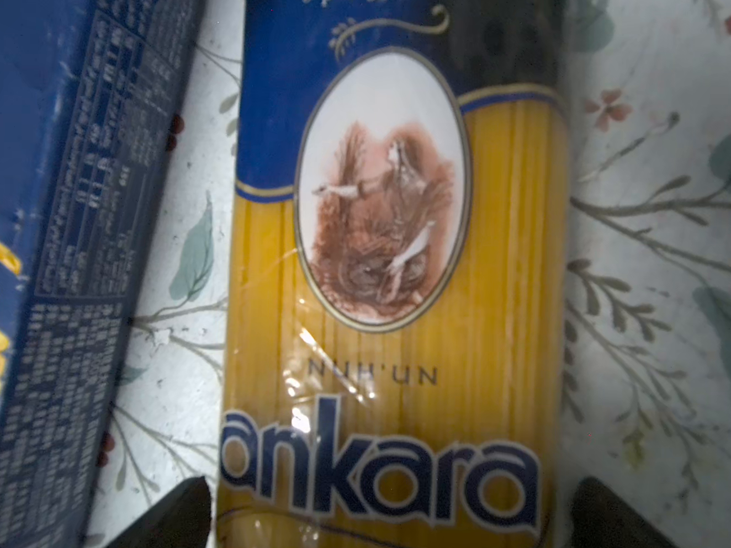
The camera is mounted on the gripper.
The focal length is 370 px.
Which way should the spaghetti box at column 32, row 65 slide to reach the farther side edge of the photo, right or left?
right
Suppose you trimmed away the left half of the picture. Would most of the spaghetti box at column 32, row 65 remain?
no
